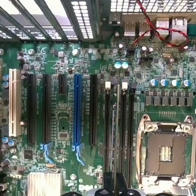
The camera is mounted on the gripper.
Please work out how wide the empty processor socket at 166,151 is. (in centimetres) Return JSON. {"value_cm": 4.8}
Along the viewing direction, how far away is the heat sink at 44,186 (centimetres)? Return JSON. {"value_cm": 23.6}
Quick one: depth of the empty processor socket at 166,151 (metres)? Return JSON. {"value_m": 0.236}
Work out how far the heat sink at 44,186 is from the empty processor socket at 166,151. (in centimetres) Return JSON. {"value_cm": 16.5}
